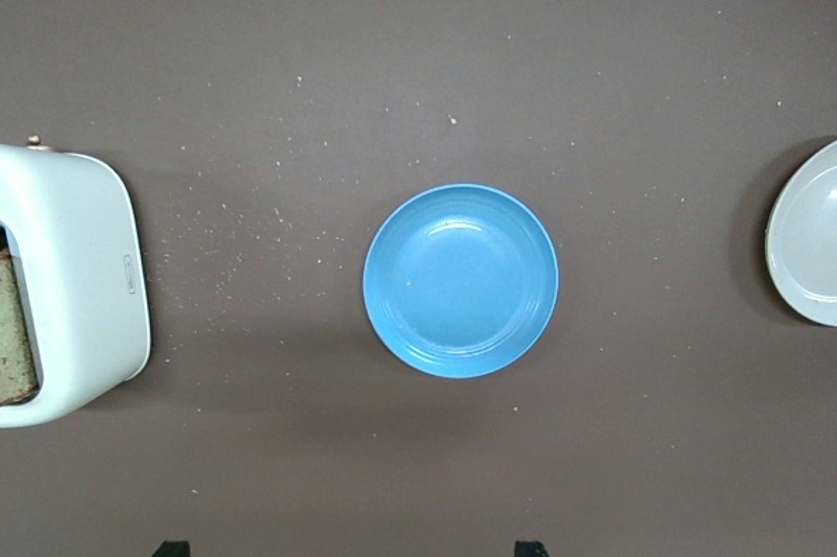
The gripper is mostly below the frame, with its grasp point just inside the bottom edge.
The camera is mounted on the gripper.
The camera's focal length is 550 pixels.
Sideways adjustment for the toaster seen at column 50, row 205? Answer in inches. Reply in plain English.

The horizontal offset in the image from the tool tip to the toaster seen at column 50, row 205 is 9.8 inches to the left.

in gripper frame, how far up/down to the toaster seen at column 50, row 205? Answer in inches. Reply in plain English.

The gripper's vertical error to the toaster seen at column 50, row 205, expressed in its own frame, is 5.8 inches up.

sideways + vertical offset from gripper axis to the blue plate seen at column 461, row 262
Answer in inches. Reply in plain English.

In the end effector's frame, pointing the fingers straight at the blue plate seen at column 461, row 262 calls for a shift of 3.3 inches to the right and 4.4 inches up.

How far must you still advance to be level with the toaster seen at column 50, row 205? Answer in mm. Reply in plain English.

Along the gripper's pointing direction, the toaster seen at column 50, row 205 lies ahead of the fingertips by 264 millimeters.

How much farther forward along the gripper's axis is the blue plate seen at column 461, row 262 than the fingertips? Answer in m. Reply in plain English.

For the fingertips to be even with the blue plate seen at column 461, row 262, the arm must advance 0.416 meters.

